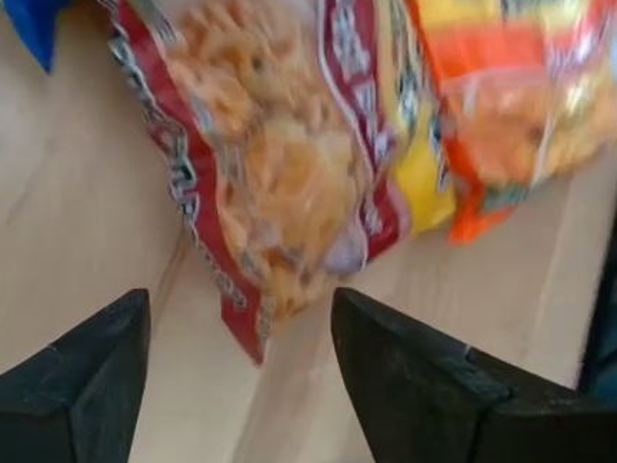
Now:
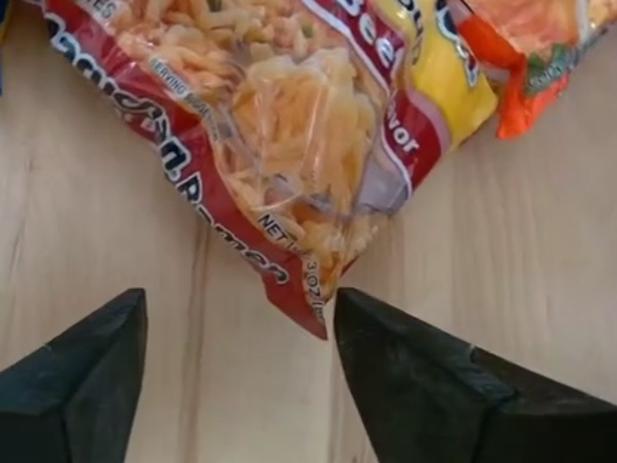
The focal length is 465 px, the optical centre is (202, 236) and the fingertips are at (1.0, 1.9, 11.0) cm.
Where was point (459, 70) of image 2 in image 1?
[433, 174]
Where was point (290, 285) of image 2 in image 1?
[245, 311]
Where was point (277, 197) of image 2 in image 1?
[259, 239]
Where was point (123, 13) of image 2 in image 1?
[181, 46]
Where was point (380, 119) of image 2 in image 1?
[359, 199]
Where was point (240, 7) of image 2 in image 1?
[278, 74]
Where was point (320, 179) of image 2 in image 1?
[298, 236]
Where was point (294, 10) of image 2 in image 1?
[320, 92]
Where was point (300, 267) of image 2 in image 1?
[258, 300]
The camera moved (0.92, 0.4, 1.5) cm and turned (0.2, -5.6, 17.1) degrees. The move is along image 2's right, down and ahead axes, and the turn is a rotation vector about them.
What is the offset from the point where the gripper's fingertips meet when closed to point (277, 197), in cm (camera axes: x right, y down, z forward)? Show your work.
In image 1: (259, 239)
Lens distortion: small
Corrected for the turn = (259, 239) rotated by (-0.2, 5.6, -17.1) degrees = (304, 217)
Disparity in x = 304 − 277 = 27 px
Pixels from centre = 304 − 202 = 102 px
Depth = (focal length × move right − pixels from centre × move ahead) ÷ disparity = (465 × 0.92 − 102 × 1.5) ÷ 27 = (427.8 − 153) ÷ 27 = 274.8 ÷ 27 = 10.2 cm
Right of the camera = (x − centre x) × depth ÷ focal length = (277 − 202) × 10.2 ÷ 465 = 1.6 cm
Down from the camera = (y − centre y) × depth ÷ focal length = (197 − 236) × 10.2 ÷ 465 = -0.9 cm
Offset = (right, down, depth) − fingertips = (1.6, -0.9, 10.2) − (1.0, 1.9, 11.0) = (0.6, -2.8, -0.8) cm
Would the fingertips close on that exact spot? no
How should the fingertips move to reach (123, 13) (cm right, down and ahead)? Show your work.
In image 1: (181, 46)
Lens distortion: small
Corrected for the turn = (181, 46) rotated by (-0.2, 5.6, -17.1) degrees = (171, 57)
Disparity in x = 171 − 123 = 48 px
Pixels from centre = 171 − 202 = -31 px
Depth = (focal length × move right − pixels from centre × move ahead) ÷ disparity = (465 × 0.92 − (-31) × 1.5) ÷ 48 = (427.8 − (-46.5)) ÷ 48 = 474.3 ÷ 48 = 9.9 cm
Right of the camera = (x − centre x) × depth ÷ focal length = (123 − 202) × 9.9 ÷ 465 = -1.7 cm
Down from the camera = (y − centre y) × depth ÷ focal length = (13 − 236) × 9.9 ÷ 465 = -4.7 cm
Offset = (right, down, depth) − fingertips = (-1.7, -4.7, 9.9) − (1.0, 1.9, 11.0) = (-2.7, -6.6, -1.1) cm
Would the fingertips close on that exact spot? no
